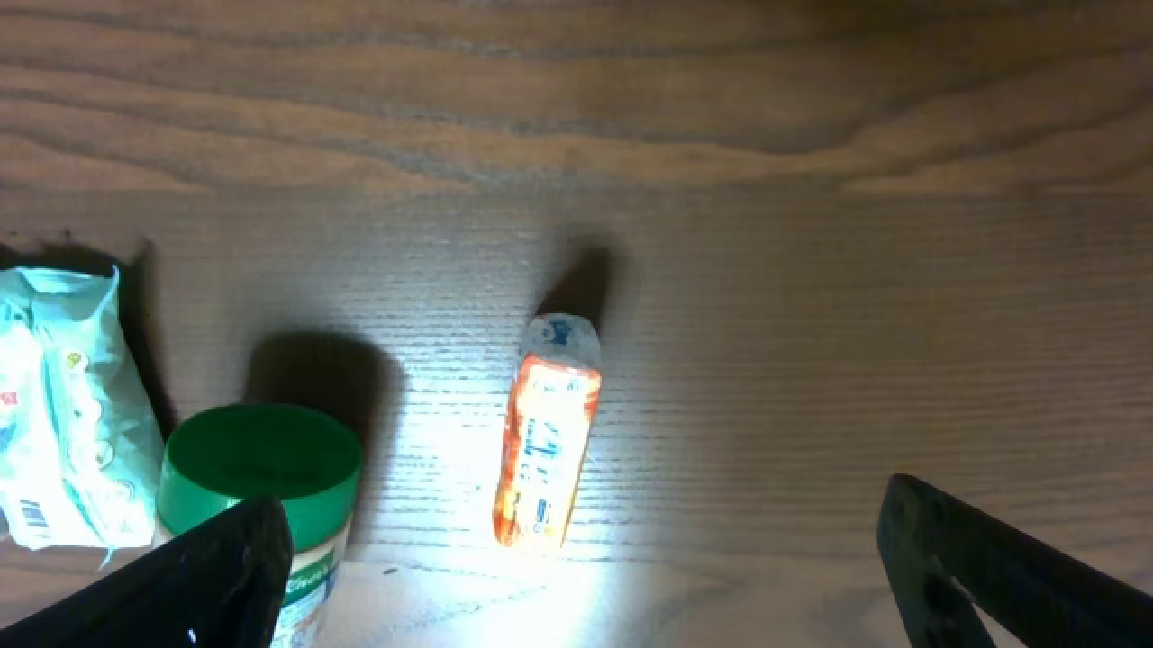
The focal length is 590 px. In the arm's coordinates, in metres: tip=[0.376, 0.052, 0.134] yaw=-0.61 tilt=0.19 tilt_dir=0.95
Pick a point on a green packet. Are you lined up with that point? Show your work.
Green packet: at (81, 449)
Going straight down, the gripper lands at: (571, 359)
Error right in the image ≈ -0.187 m
Error up in the image ≈ -0.045 m
Image right, in the arm's axes = (cos(yaw), sin(yaw)) = (cos(-0.61), sin(-0.61)) = (0.820, -0.573)
Image up, in the arm's axes = (-sin(yaw), cos(yaw)) = (0.573, 0.820)
Move = error right * image right + error up * image up = -0.187 * (0.820, -0.573) + (-0.045) * (0.573, 0.820) = (-0.179, 0.070) m
Target = tip + move = (0.376, 0.052) + (-0.179, 0.070) = (0.197, 0.122) m
Distance to move = sqrt((-0.179)^2 + 0.070^2) = 0.192 m
Lined up (within 0.02 m)? 0.192 >= 0.02, so no
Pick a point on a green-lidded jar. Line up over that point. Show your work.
Green-lidded jar: at (245, 450)
Going straight down, the gripper lands at: (571, 359)
Error right in the image ≈ -0.117 m
Error up in the image ≈ -0.039 m
Image right, in the arm's axes = (cos(yaw), sin(yaw)) = (cos(-0.61), sin(-0.61)) = (0.820, -0.573)
Image up, in the arm's axes = (-sin(yaw), cos(yaw)) = (0.573, 0.820)
Move = error right * image right + error up * image up = -0.117 * (0.820, -0.573) + (-0.039) * (0.573, 0.820) = (-0.118, 0.035) m
Target = tip + move = (0.376, 0.052) + (-0.118, 0.035) = (0.258, 0.087) m
Distance to move = sqrt((-0.118)^2 + 0.035^2) = 0.123 m
Lined up before moving (within 0.02 m)? 0.123 >= 0.02, so no
